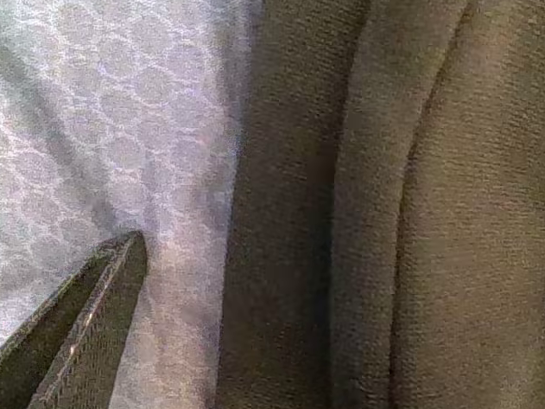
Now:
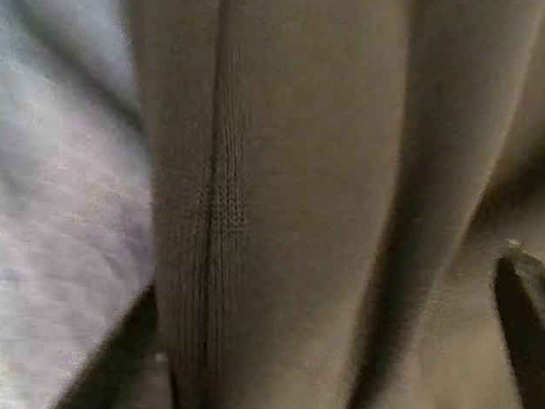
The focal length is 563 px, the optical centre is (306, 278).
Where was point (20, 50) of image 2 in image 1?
out of view
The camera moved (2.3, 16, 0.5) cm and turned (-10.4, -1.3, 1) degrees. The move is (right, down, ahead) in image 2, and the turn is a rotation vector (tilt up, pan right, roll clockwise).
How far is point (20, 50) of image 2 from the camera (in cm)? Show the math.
Same point in image 1: out of view, so can't triangulate
Estimated depth ≈ 13.4 cm
